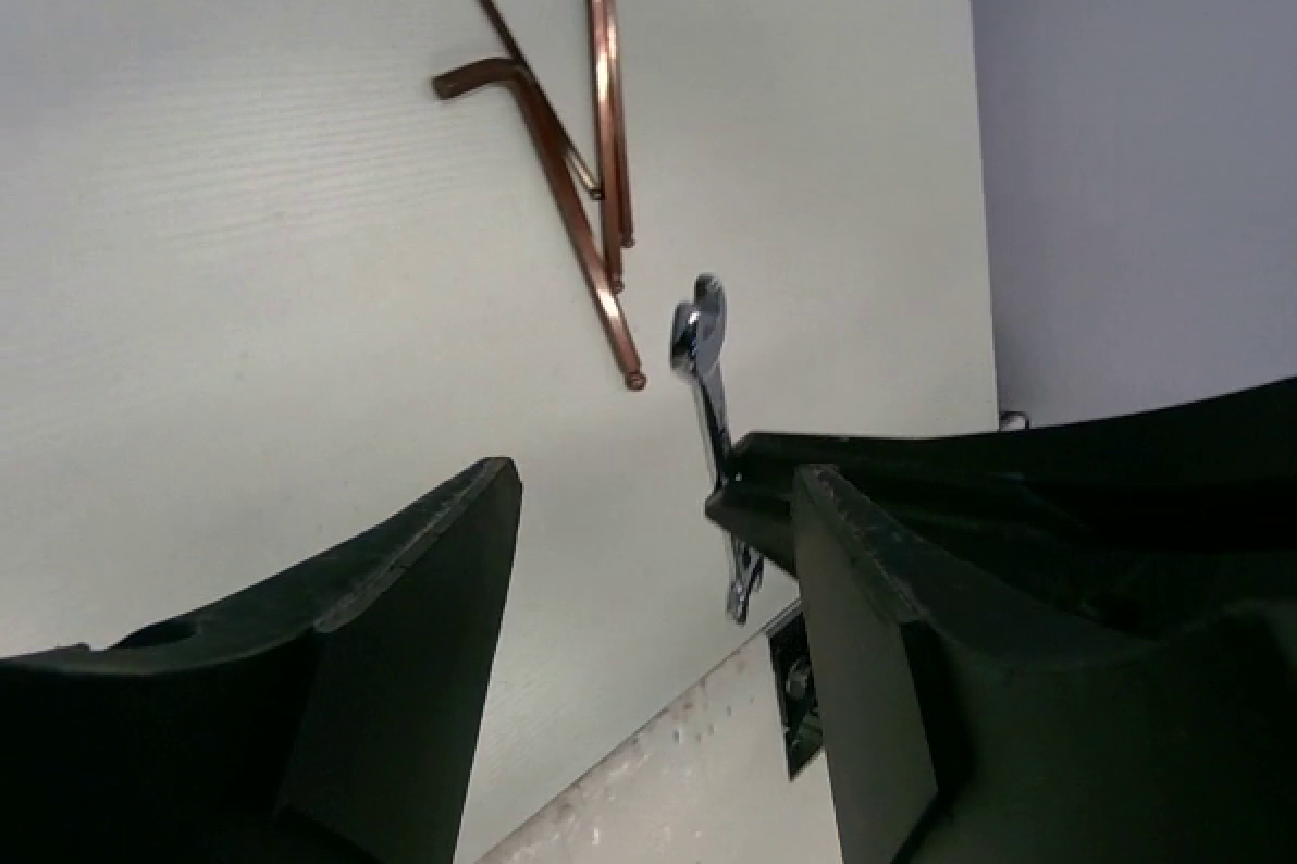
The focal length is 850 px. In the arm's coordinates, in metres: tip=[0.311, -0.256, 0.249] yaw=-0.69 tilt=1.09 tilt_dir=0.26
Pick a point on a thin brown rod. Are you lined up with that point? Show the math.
Thin brown rod: at (490, 72)
Where the gripper would land if it went straight down: (204, 395)
Error right in the picture: about 0.111 m
Error up in the picture: about 0.131 m
Picture right, in the arm's axes = (cos(yaw), sin(yaw)) = (cos(-0.69), sin(-0.69)) = (0.771, -0.637)
Picture up, in the arm's axes = (-sin(yaw), cos(yaw)) = (0.637, 0.771)
Move = error right * picture right + error up * picture up = 0.111 * (0.771, -0.637) + 0.131 * (0.637, 0.771) = (0.169, 0.030) m
Goal = tip + move = (0.311, -0.256) + (0.169, 0.030) = (0.480, -0.226) m
Distance to move = sqrt(0.169^2 + 0.030^2) = 0.172 m
Lined up (within 0.02 m)? 0.172 >= 0.02, so no
